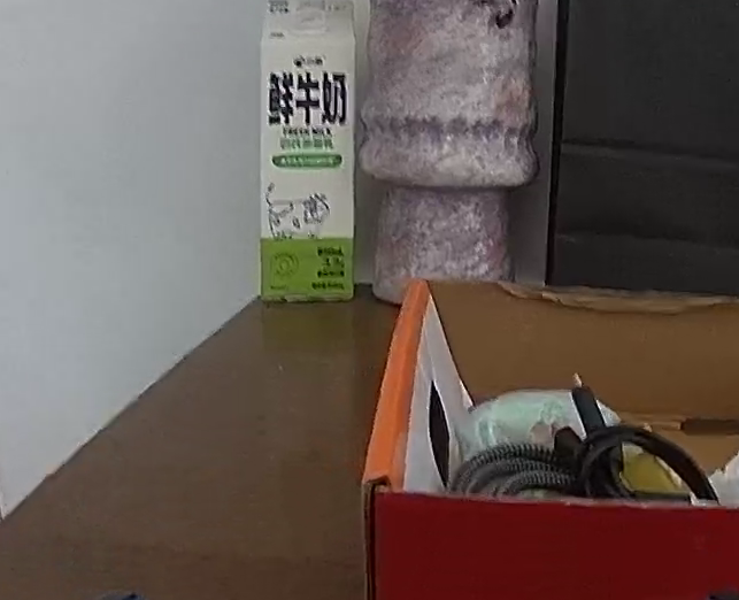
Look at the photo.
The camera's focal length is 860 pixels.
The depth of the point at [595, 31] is 0.574 m.
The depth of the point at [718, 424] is 0.406 m.
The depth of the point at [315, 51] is 0.627 m.
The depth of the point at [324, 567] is 0.291 m.
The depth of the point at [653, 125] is 0.579 m.
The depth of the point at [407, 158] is 0.605 m.
